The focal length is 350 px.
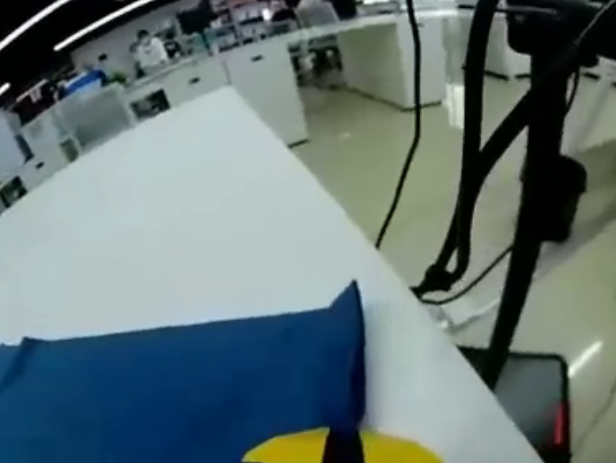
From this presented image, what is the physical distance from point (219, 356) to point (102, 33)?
6.140 m

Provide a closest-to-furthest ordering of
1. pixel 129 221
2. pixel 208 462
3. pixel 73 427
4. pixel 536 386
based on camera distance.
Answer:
pixel 208 462 < pixel 73 427 < pixel 129 221 < pixel 536 386

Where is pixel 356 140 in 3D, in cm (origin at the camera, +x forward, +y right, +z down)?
(220.3, 30.7, -59.1)

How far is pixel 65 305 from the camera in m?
0.239

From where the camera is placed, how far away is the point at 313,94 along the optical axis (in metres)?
3.261

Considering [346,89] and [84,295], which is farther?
[346,89]

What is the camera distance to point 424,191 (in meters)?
1.599

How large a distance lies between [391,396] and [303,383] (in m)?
0.036

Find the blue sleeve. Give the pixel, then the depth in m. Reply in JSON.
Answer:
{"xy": [160, 389], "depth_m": 0.146}

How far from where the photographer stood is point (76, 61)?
13.827ft

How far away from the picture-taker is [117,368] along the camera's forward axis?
162mm

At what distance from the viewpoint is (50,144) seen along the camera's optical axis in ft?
5.797

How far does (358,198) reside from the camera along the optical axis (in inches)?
66.36

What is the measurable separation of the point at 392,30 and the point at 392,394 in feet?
8.695

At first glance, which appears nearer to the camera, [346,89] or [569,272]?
[569,272]

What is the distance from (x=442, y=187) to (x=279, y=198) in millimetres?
1500

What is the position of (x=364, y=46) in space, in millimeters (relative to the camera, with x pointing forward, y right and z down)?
(2615, 441, -1557)

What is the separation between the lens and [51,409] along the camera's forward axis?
0.482ft
